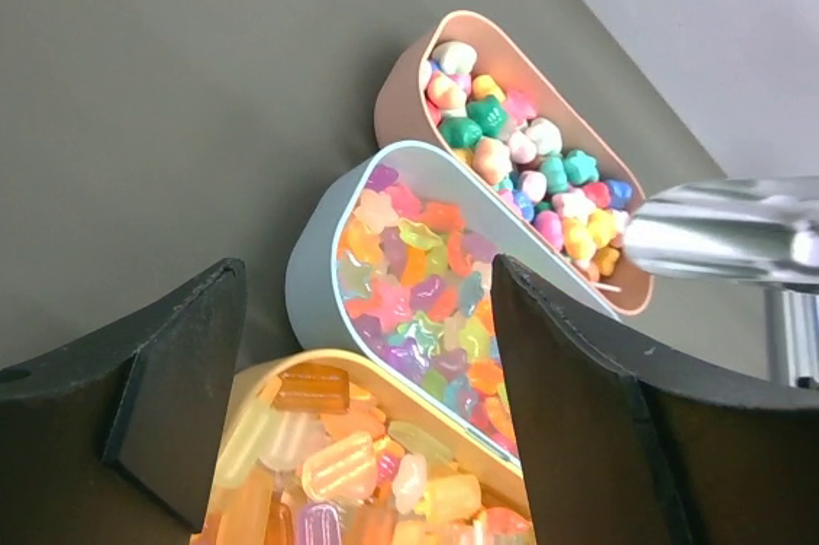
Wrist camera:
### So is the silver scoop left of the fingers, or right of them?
right

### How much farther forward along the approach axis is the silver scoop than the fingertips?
87 mm

